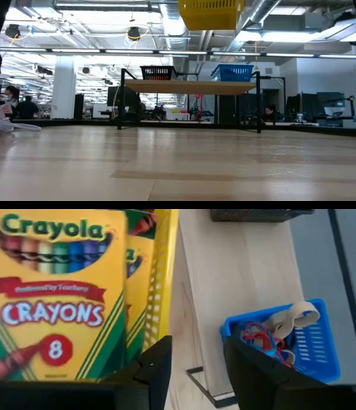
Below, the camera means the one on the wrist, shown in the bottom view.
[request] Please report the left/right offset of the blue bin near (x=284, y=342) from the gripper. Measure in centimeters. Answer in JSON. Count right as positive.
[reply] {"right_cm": 14.6}
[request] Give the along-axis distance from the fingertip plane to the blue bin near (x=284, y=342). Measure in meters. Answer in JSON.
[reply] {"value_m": 0.159}
